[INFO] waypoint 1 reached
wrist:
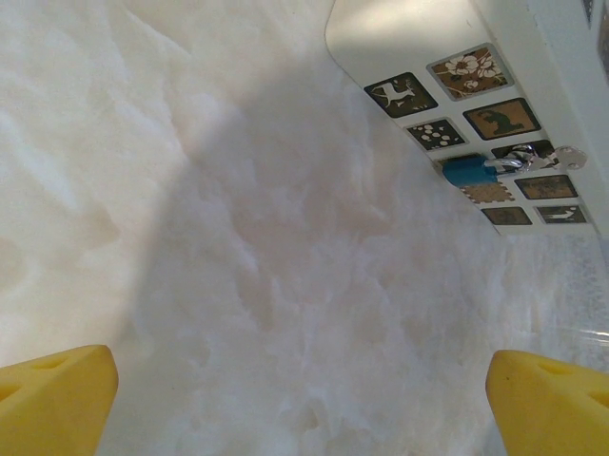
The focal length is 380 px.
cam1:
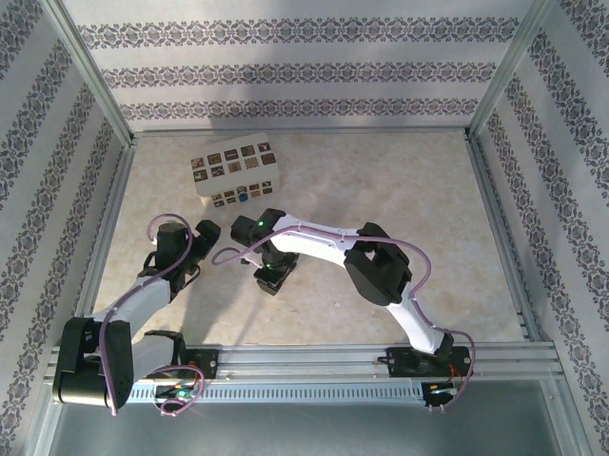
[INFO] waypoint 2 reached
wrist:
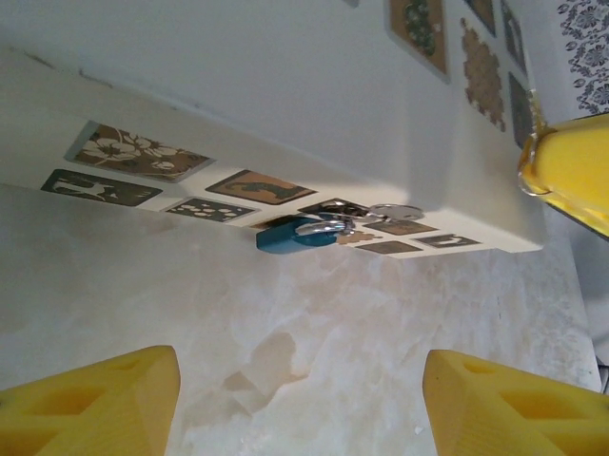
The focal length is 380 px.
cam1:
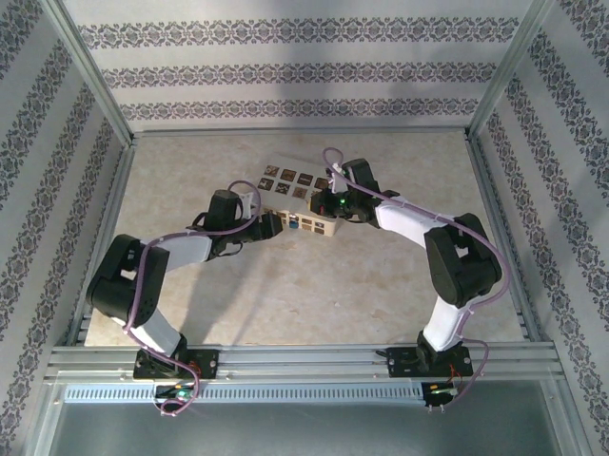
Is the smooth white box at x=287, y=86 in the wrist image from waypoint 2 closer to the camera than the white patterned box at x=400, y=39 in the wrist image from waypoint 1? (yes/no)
Yes.
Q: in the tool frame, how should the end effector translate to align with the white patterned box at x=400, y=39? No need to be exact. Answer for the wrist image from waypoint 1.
Right: 2 in and up: 3 in.
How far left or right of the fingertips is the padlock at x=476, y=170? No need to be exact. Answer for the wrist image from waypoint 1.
Right: 4 in.
